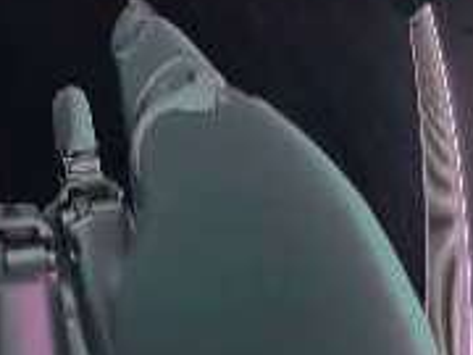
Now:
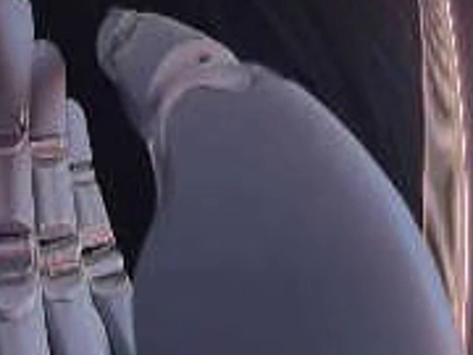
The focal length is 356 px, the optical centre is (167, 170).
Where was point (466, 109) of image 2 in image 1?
[464, 167]
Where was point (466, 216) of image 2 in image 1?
[468, 283]
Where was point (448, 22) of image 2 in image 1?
[442, 83]
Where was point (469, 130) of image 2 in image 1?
[467, 187]
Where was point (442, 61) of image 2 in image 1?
[439, 123]
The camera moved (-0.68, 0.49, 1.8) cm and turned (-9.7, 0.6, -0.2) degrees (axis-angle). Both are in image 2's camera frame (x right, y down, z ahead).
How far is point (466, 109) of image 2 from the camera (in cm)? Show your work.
In image 1: (464, 167)
Lens distortion: too large to triangulate
Estimated depth ≈ 147.5 cm
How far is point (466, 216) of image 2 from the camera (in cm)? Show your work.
In image 1: (468, 283)
Lens distortion: too large to triangulate
Estimated depth ≈ 126.2 cm
